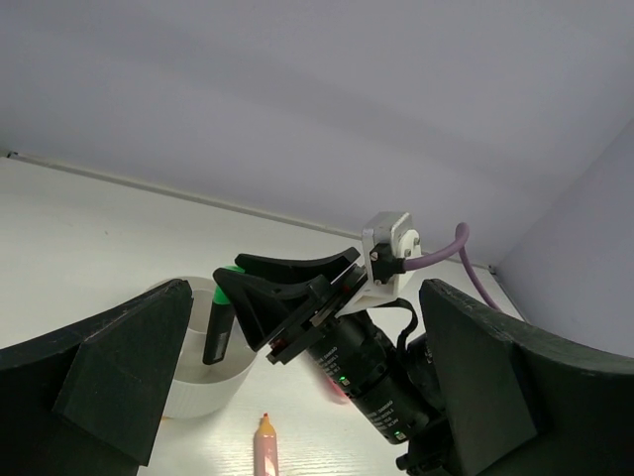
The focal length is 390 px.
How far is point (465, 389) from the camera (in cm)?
10.8
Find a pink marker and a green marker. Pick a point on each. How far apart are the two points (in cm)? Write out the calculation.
Pink marker: at (264, 451), depth ≈ 43.1 cm
Green marker: at (223, 314), depth ≈ 35.6 cm
Gap in the image plane ≈ 17.0 cm
Depth gap = 43.1 − 35.6 = 7.5 cm
Straight-line distance = √(gap in the image plane² + depth gap²) = √(17.0² + 7.5²) = 18.6 cm
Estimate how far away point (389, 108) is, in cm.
74.6
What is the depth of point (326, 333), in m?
0.273
